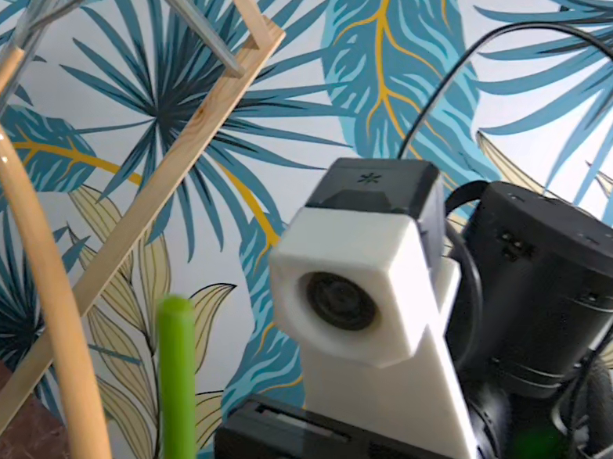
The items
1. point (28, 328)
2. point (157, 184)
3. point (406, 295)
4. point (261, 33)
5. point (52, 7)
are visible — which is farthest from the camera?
point (28, 328)

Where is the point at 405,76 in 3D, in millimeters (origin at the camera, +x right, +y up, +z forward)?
(124, 196, 758)

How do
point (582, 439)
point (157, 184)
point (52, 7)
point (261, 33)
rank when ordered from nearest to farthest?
point (582, 439)
point (261, 33)
point (157, 184)
point (52, 7)

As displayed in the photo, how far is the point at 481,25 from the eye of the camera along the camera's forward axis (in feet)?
2.450

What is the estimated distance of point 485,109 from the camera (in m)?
0.759

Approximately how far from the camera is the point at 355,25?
75.5 centimetres

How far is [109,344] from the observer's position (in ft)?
2.699

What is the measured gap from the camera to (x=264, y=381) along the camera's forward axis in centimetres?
81.3

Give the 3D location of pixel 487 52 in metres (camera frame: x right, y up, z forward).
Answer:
(0.221, 0.217, 0.751)

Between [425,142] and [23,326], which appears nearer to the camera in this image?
[425,142]

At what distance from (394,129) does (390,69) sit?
0.252ft

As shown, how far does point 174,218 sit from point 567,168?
1.729ft

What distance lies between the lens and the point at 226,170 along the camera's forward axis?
30.90 inches

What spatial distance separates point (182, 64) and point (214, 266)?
294 mm

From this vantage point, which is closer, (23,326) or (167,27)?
(167,27)

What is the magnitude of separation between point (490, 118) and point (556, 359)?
1.928 feet

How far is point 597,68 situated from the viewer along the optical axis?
2.457 ft

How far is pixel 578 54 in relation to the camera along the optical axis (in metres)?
0.748

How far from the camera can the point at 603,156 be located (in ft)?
2.499

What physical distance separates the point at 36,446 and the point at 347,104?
2.107 feet

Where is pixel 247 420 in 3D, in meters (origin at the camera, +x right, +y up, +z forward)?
(-0.022, -0.061, 0.184)

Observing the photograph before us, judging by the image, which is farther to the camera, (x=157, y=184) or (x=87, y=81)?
(x=87, y=81)

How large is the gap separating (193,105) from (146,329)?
0.342 metres
